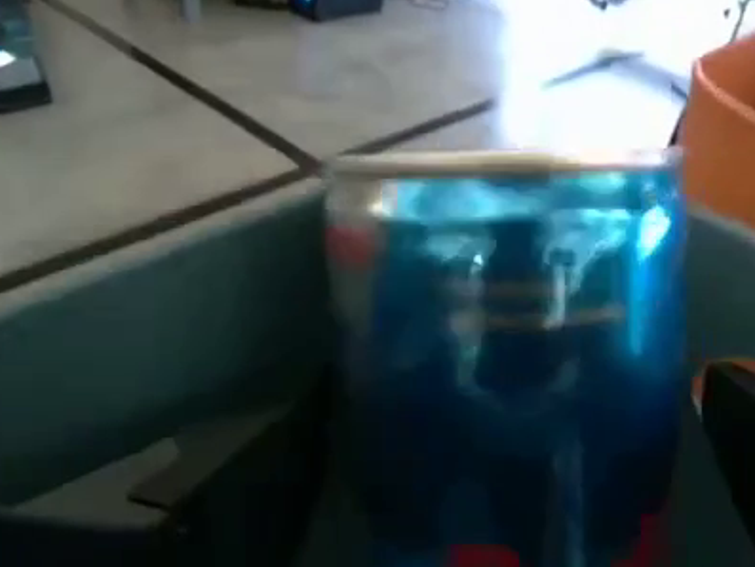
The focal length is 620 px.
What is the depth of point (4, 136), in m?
1.897
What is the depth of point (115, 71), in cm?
234.8
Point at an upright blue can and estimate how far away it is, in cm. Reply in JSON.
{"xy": [506, 364], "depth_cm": 8.8}
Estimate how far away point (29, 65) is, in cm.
207.4
